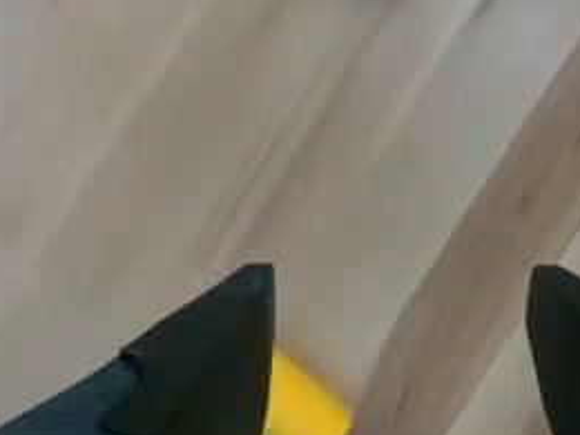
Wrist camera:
Report the depth value at pixel (215, 65). Round it.
Answer: 30 cm, roughly.
Is distance camera to pixel (114, 340) smaller than 50 cm?
Answer: Yes.
How far from the camera would you say pixel (320, 418) is? Round it.
Answer: Roughly 28 cm from the viewpoint.
